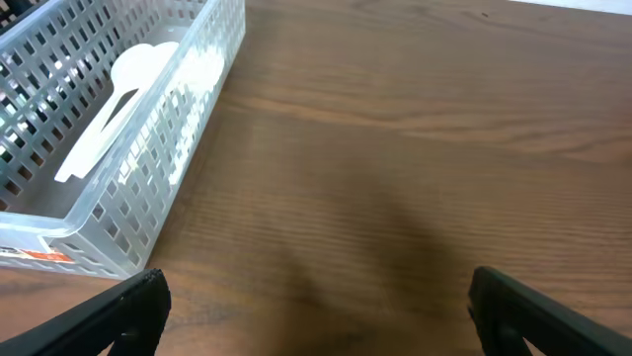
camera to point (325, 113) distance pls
It's 315 mm away.

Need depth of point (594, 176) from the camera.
Estimated at 287 mm.

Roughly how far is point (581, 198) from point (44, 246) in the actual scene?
I get 371 mm.

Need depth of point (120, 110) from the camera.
It's 292 mm away.

